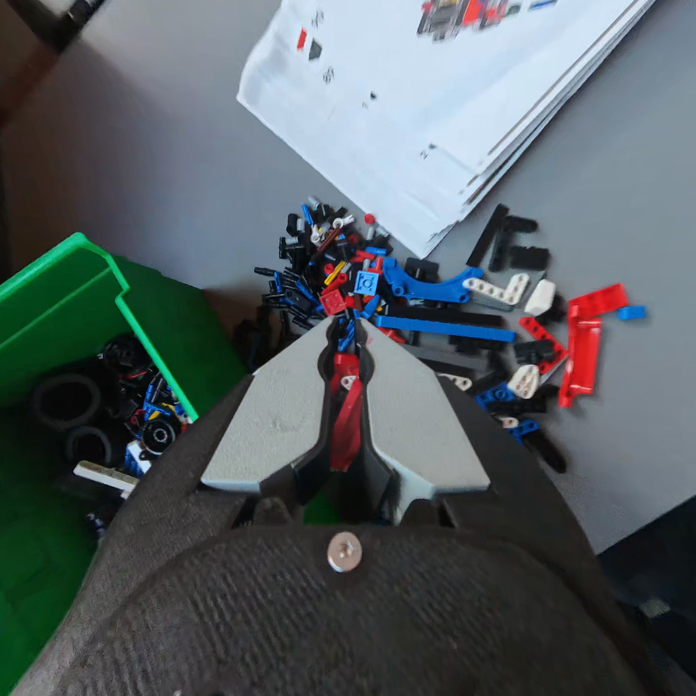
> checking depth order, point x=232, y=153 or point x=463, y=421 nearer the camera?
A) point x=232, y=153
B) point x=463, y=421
B
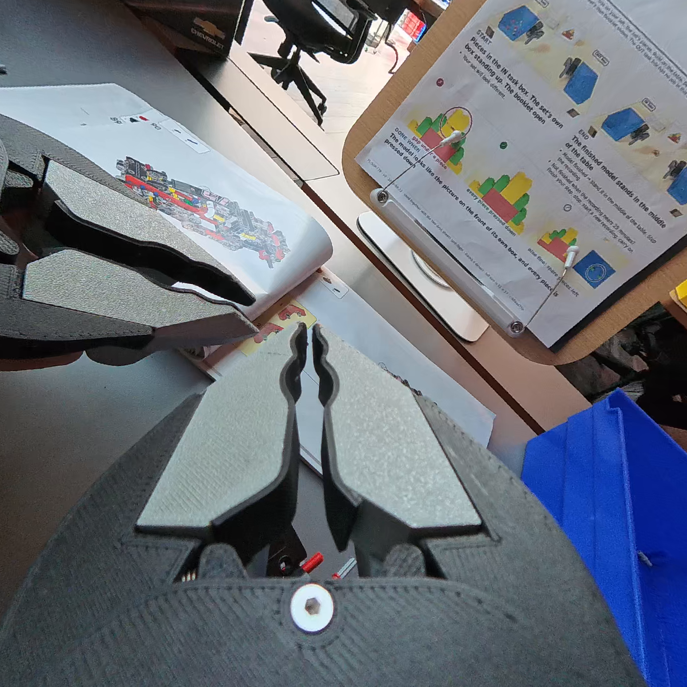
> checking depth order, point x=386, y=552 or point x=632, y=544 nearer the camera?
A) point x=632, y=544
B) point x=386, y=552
B
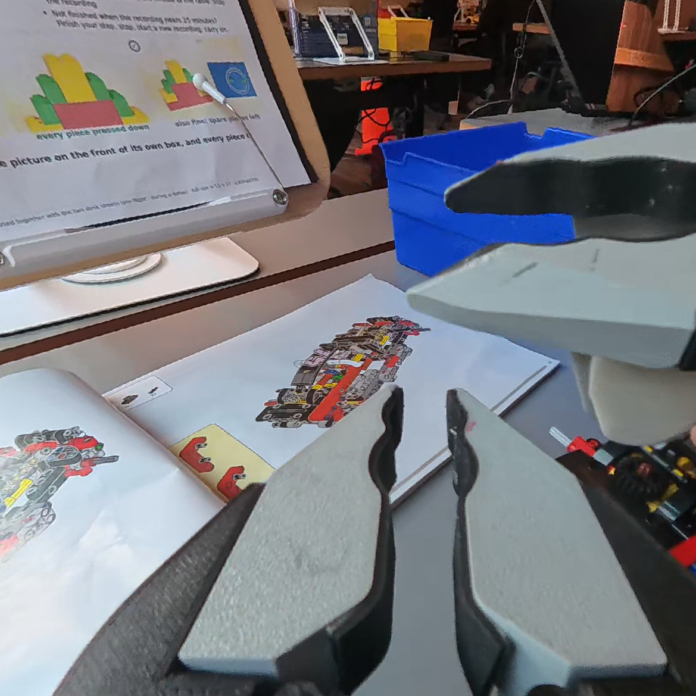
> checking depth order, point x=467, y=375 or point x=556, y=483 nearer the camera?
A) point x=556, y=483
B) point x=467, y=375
A
